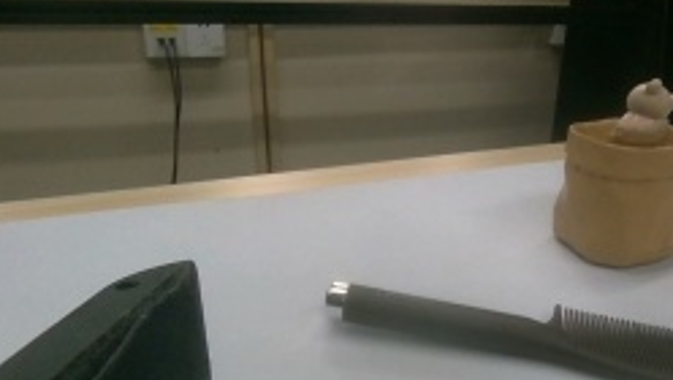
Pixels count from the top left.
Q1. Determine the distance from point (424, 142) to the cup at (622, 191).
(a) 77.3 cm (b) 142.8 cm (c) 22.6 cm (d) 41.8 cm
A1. b

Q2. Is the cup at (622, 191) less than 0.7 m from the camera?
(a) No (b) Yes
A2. b

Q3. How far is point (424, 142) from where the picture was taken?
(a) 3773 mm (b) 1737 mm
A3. b

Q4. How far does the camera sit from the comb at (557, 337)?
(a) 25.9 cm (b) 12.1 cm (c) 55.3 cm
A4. a

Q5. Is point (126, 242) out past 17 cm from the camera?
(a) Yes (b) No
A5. a

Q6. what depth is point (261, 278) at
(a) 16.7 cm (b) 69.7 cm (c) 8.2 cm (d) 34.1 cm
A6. d

